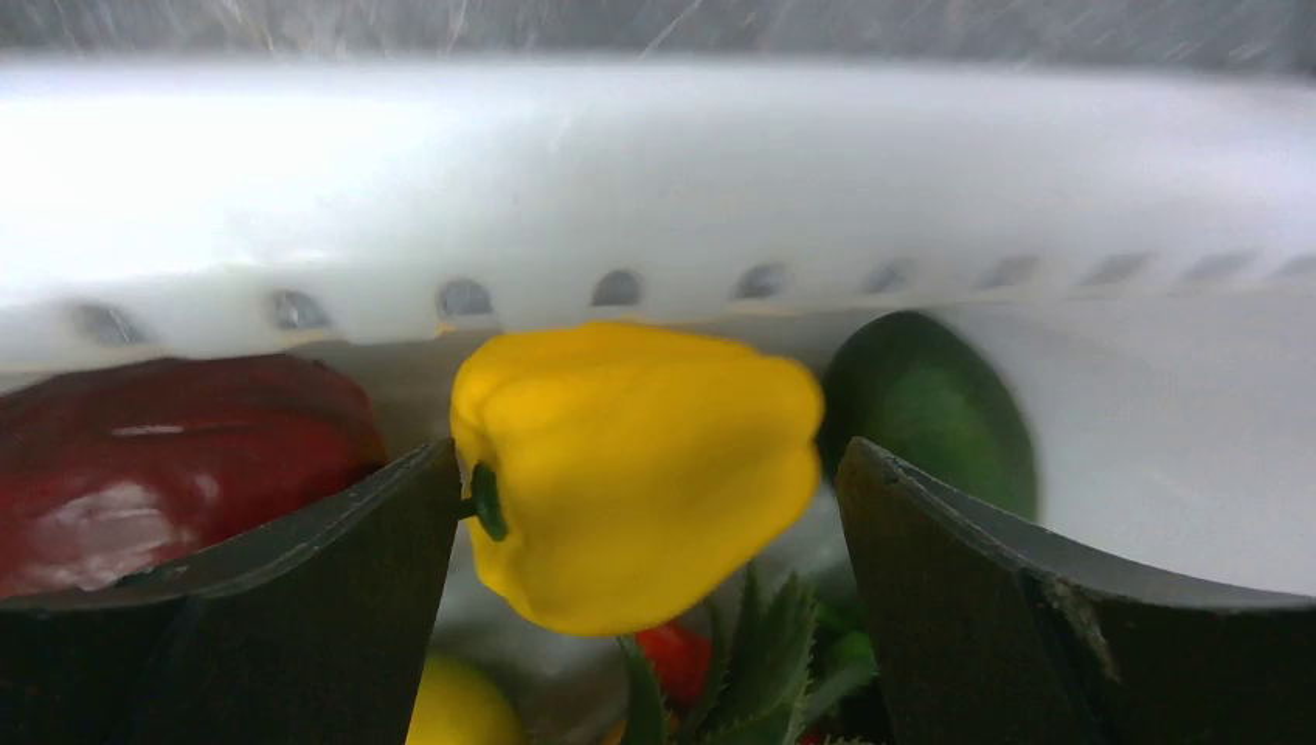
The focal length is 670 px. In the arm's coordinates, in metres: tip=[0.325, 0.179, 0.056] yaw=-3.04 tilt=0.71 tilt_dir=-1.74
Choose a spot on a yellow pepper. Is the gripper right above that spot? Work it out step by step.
Yellow pepper: at (632, 427)
Going straight down, the gripper lands at: (647, 450)
Error right in the image ≈ -0.005 m
Error up in the image ≈ 0.008 m
Image right, in the arm's axes = (cos(yaw), sin(yaw)) = (cos(-3.04), sin(-3.04)) = (-0.995, -0.101)
Image up, in the arm's axes = (-sin(yaw), cos(yaw)) = (0.101, -0.995)
Move = error right * image right + error up * image up = -0.005 * (-0.995, -0.101) + 0.008 * (0.101, -0.995) = (0.006, -0.007) m
Target = tip + move = (0.325, 0.179) + (0.006, -0.007) = (0.331, 0.172) m
Distance to move = sqrt(0.006^2 + (-0.007)^2) = 0.009 m
Lined up (within 0.02 m)? 0.009 < 0.02, so yes
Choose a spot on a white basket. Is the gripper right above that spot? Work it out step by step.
White basket: at (1012, 208)
Going straight down, the gripper lands at: (647, 450)
Error right in the image ≈ 0.134 m
Error up in the image ≈ 0.056 m
Image right, in the arm's axes = (cos(yaw), sin(yaw)) = (cos(-3.04), sin(-3.04)) = (-0.995, -0.101)
Image up, in the arm's axes = (-sin(yaw), cos(yaw)) = (0.101, -0.995)
Move = error right * image right + error up * image up = 0.134 * (-0.995, -0.101) + 0.056 * (0.101, -0.995) = (-0.128, -0.069) m
Target = tip + move = (0.325, 0.179) + (-0.128, -0.069) = (0.197, 0.110) m
Distance to move = sqrt((-0.128)^2 + (-0.069)^2) = 0.145 m
Lined up (within 0.02 m)? 0.145 >= 0.02, so no
